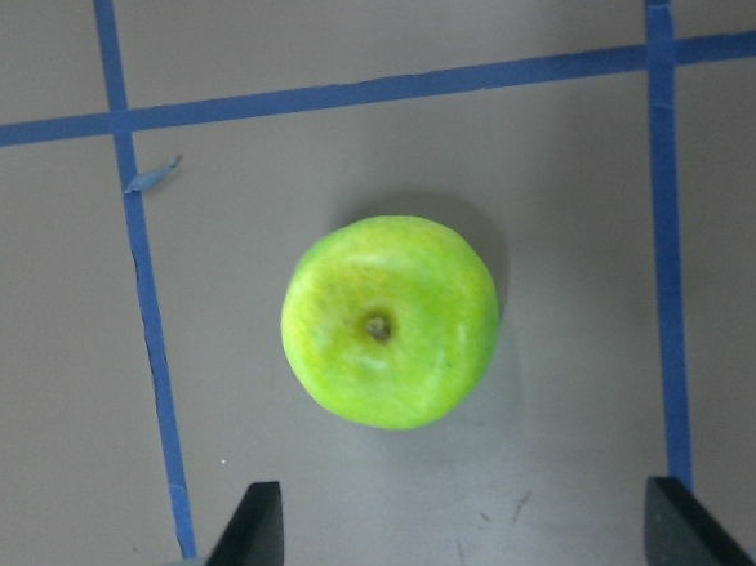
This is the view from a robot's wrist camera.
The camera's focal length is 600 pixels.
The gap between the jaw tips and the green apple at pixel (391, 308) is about 7cm.
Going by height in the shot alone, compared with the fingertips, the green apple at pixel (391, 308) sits higher.
